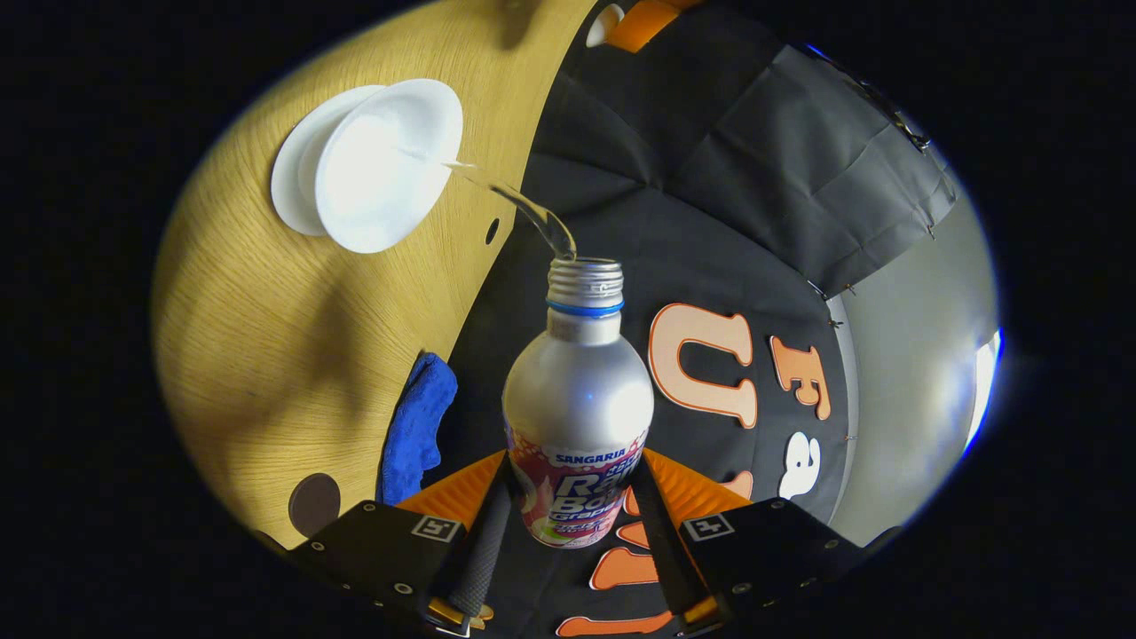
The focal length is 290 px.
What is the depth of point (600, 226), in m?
0.67
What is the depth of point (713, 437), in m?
0.43
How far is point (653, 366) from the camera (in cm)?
48.7
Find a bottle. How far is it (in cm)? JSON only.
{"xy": [578, 400], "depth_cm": 8.7}
